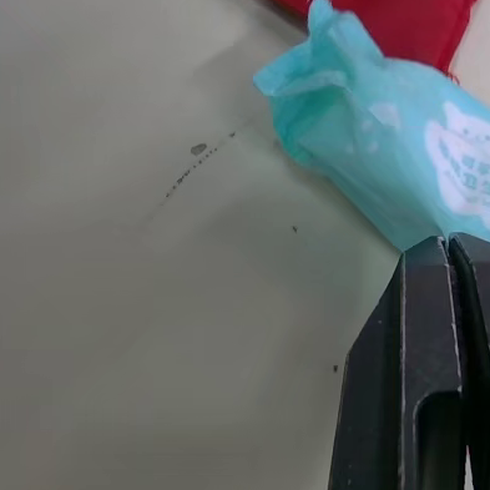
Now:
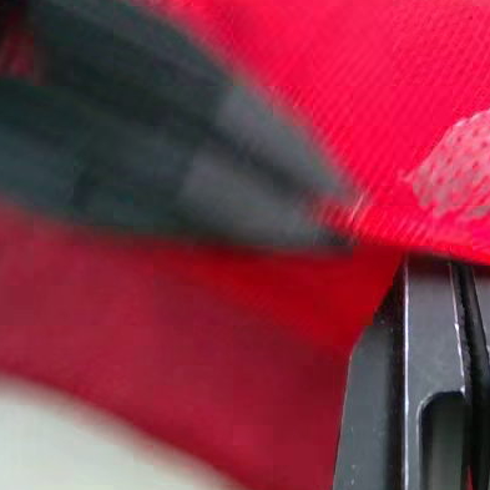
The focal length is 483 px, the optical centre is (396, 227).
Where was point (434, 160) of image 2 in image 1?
moved
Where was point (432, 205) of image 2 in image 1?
moved
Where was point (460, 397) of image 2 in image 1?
on the gripper
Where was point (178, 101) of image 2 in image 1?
out of view
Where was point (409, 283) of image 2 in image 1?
on the gripper
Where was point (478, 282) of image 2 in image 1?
on the gripper
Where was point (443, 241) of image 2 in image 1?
moved
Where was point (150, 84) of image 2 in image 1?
out of view
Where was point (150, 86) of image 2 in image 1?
out of view
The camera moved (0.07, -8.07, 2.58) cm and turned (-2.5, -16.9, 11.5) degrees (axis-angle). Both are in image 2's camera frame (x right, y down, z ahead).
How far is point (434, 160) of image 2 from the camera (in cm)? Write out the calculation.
In image 1: it moved, so can't triangulate
Estimated depth ≈ 9.4 cm
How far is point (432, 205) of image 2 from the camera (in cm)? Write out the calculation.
In image 1: it moved, so can't triangulate
Estimated depth ≈ 8.7 cm
